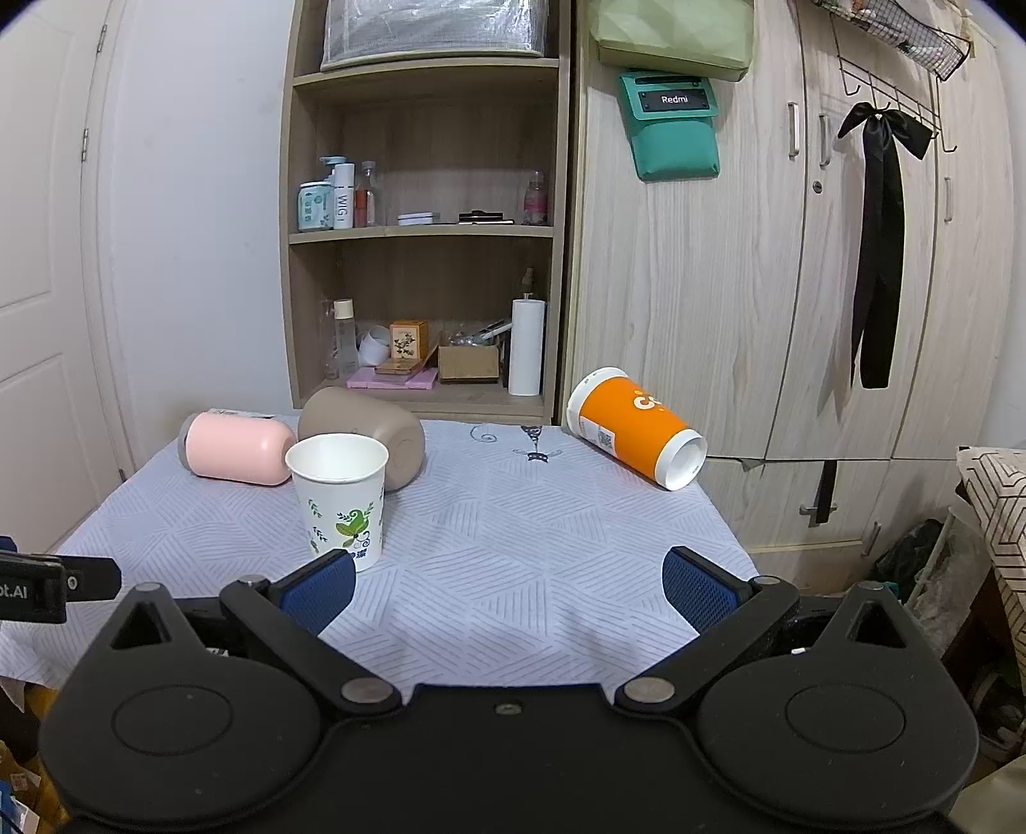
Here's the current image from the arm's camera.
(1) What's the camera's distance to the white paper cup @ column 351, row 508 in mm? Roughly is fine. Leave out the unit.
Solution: 285
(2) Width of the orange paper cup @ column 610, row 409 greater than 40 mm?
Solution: Yes
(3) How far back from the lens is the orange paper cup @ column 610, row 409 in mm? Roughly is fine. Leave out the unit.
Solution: 464
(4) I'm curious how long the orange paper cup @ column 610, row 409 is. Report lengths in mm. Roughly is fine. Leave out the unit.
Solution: 151
